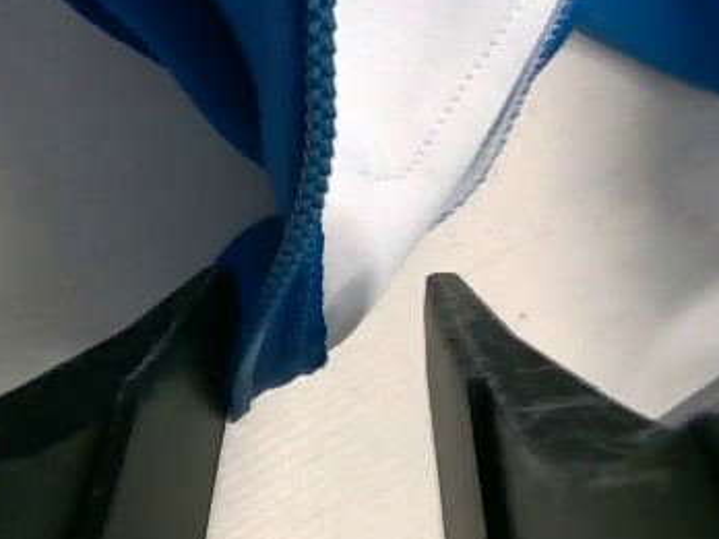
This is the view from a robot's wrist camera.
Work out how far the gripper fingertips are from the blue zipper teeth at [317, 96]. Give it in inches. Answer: 1.9 in.
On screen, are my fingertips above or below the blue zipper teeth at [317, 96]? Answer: Below.
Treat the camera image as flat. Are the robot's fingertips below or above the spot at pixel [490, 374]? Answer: Above.
